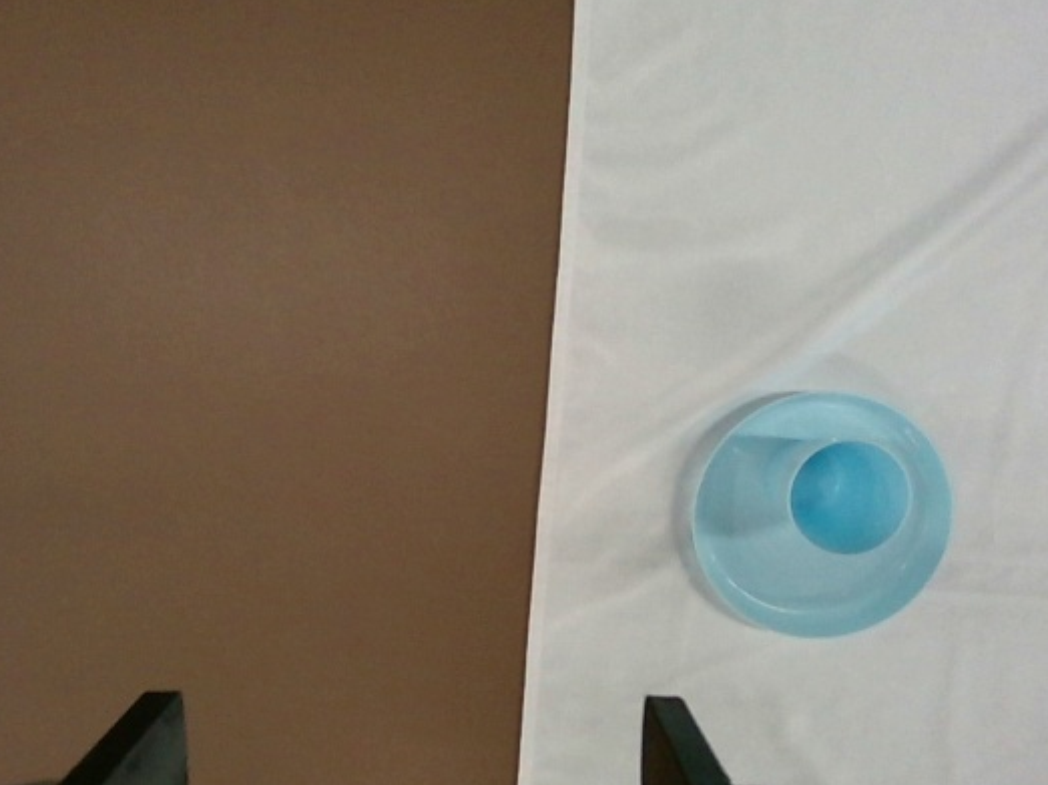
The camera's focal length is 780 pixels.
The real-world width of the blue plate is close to 188 mm.
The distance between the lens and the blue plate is 577 mm.
